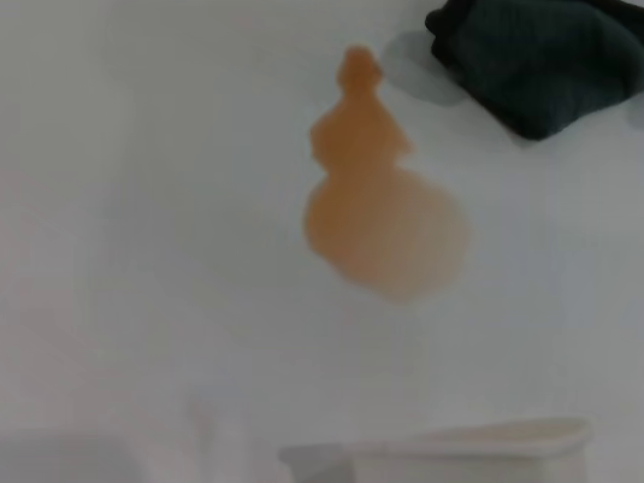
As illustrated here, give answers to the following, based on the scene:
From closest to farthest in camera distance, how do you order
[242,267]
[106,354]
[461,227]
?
[106,354]
[242,267]
[461,227]

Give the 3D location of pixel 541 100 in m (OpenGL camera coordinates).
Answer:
(0.090, 0.058, -0.302)

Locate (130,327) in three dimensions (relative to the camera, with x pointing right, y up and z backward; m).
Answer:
(-0.061, -0.027, -0.234)

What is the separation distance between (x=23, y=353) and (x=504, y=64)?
0.672ft

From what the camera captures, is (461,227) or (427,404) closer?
(427,404)

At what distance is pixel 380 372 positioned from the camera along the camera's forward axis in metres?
0.251

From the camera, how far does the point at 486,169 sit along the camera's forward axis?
0.301m

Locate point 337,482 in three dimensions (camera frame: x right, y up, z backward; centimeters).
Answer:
(0.5, -7.6, -23.2)

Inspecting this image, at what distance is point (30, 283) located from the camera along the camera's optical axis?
0.759 feet

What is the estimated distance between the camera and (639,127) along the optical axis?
1.101ft

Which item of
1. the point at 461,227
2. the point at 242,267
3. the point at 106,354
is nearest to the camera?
the point at 106,354

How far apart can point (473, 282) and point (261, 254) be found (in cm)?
8.1

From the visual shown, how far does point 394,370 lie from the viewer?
0.830 ft

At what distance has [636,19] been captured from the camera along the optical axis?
0.338 metres

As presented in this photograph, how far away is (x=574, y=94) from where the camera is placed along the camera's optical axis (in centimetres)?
30.9

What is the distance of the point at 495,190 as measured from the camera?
0.298 meters

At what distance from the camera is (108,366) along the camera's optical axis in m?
0.228

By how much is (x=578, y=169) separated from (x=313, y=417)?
0.162m

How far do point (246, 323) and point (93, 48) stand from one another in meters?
0.119

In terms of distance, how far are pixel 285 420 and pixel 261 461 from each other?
0.015 meters

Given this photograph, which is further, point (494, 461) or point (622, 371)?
point (622, 371)

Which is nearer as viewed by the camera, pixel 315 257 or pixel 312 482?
pixel 312 482

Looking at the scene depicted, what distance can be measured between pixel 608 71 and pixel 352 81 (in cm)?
11.2
